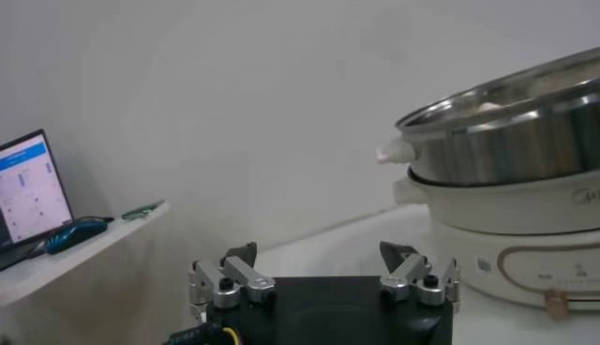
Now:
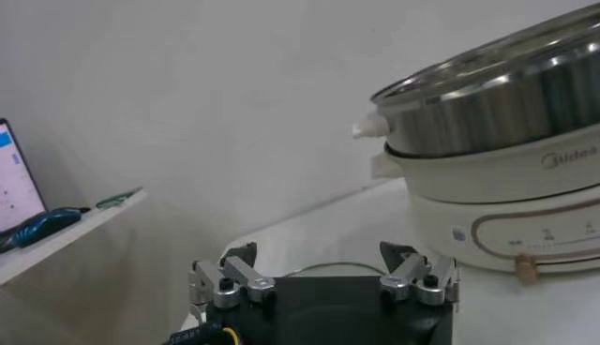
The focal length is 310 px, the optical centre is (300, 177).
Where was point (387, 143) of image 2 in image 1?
[411, 169]
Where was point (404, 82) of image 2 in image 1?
[429, 108]
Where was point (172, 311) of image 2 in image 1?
[184, 325]
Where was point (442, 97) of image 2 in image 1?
[470, 129]
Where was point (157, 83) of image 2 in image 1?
[184, 101]
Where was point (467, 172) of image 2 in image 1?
[494, 203]
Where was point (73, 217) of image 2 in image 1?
[100, 228]
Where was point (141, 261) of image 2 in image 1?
[158, 272]
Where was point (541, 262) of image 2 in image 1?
[572, 299]
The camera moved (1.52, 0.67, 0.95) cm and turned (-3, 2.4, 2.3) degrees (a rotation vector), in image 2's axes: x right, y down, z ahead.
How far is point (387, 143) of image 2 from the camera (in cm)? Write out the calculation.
In image 1: (411, 169)
Lens distortion: small
With the camera's turn undone = (411, 169) rotated by (3, -2.4, -2.3) degrees = (396, 149)
Parallax in x = 396 - 387 = 9 px, too small to triangulate
Depth by eye ~ 40.7 cm
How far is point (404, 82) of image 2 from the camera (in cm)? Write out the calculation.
In image 1: (429, 108)
Lens distortion: small
With the camera's turn undone = (429, 108) rotated by (3, -2.4, -2.3) degrees = (412, 87)
Parallax in x = 412 - 404 = 8 px, too small to triangulate
Depth by eye ~ 47.9 cm
